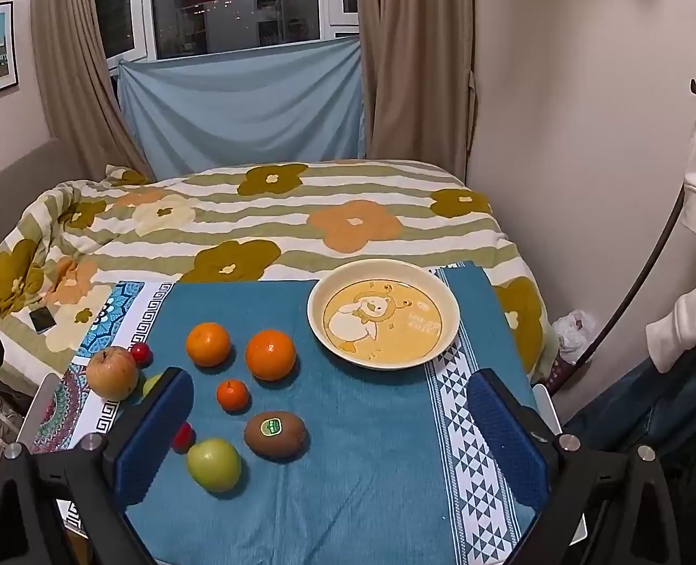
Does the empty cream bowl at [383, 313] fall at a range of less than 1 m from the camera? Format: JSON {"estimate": true}
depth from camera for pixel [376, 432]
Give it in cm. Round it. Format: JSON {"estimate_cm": 32}
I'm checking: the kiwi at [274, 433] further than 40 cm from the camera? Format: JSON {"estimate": false}
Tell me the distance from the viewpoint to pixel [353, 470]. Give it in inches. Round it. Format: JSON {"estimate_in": 11}
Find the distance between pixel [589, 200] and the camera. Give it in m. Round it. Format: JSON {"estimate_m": 0.72}
